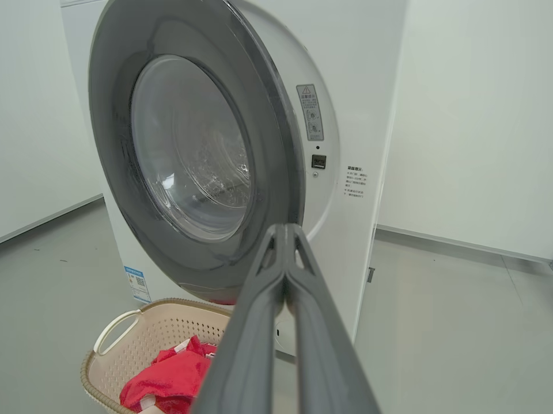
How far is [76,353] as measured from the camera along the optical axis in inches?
24.98

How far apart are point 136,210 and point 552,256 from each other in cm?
119.7

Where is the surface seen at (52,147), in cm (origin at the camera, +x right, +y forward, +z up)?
(-88.1, 108.6, 23.5)

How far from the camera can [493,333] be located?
715 mm

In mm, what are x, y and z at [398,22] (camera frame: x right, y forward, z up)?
(135, 307, 203)

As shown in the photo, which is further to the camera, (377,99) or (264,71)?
(377,99)

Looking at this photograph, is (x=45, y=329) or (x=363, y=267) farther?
(x=45, y=329)

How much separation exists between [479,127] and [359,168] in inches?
25.53

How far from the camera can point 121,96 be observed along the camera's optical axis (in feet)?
1.58

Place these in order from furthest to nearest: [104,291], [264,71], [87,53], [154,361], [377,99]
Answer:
[104,291], [154,361], [87,53], [377,99], [264,71]

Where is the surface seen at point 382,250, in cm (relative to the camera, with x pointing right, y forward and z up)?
(38.7, 104.4, -16.1)

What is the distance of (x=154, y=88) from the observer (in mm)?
480

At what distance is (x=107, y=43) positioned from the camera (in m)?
0.42

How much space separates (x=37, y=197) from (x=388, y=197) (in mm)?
1322

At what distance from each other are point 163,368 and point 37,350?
0.43 metres

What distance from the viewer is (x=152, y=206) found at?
552 mm

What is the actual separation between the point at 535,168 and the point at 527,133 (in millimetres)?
108

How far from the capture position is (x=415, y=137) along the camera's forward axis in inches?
34.90

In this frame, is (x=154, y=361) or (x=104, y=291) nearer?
(x=154, y=361)

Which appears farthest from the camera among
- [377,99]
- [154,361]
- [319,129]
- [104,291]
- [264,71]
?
[104,291]

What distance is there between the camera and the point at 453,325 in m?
0.74

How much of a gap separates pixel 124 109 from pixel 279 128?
1.156ft

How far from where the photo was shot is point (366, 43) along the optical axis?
328 mm
